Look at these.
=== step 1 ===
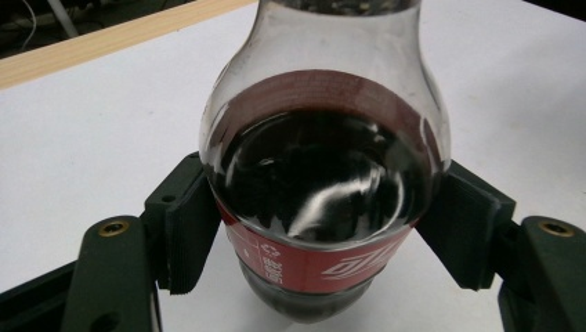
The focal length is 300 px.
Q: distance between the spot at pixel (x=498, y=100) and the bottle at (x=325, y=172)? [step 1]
279mm
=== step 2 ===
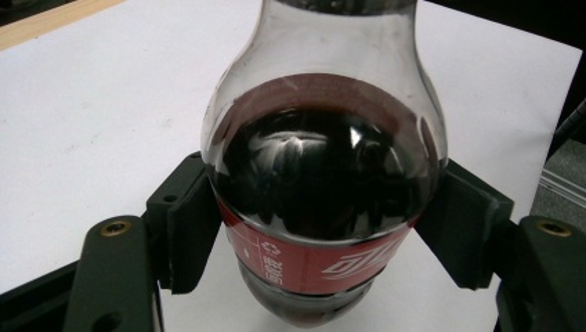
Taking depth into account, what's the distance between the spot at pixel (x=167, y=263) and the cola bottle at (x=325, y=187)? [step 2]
45mm
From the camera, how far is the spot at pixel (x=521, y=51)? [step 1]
319mm
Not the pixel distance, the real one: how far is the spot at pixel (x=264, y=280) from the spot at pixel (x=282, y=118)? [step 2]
50mm
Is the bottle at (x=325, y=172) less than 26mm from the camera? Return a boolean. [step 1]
false
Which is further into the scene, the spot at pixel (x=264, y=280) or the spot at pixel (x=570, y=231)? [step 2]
the spot at pixel (x=264, y=280)
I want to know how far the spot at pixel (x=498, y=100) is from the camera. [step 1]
269mm
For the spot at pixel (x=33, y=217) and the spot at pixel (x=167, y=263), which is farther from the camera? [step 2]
the spot at pixel (x=33, y=217)
